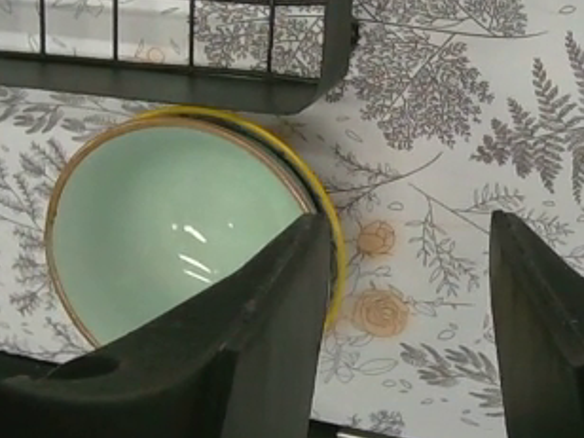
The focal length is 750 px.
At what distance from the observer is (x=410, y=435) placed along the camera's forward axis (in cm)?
39.6

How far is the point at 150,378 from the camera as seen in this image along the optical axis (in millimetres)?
74

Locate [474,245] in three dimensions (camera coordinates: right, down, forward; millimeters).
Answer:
(86, 13, 347)

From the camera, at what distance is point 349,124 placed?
34.4cm

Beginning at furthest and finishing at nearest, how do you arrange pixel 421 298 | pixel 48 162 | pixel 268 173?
pixel 48 162 > pixel 421 298 > pixel 268 173

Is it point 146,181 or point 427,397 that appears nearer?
point 146,181

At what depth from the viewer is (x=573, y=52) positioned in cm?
30.0

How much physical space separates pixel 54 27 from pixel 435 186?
0.198 m

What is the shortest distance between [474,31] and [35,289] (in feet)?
0.903

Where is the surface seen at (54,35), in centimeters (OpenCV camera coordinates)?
(-11.4, -8.9, 37.3)

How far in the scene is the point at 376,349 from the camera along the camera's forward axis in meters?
0.384

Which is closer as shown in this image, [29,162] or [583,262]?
[583,262]

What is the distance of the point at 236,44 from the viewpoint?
0.346 meters

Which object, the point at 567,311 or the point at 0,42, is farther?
the point at 0,42

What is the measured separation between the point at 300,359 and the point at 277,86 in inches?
8.28

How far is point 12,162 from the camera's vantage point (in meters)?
0.409

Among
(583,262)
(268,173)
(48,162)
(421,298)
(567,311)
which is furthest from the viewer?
(48,162)

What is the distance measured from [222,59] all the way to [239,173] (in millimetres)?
64

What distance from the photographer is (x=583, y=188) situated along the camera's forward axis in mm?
321

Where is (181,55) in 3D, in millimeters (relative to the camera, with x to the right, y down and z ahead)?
(-52, -77, 357)

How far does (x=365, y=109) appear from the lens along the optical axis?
339 mm
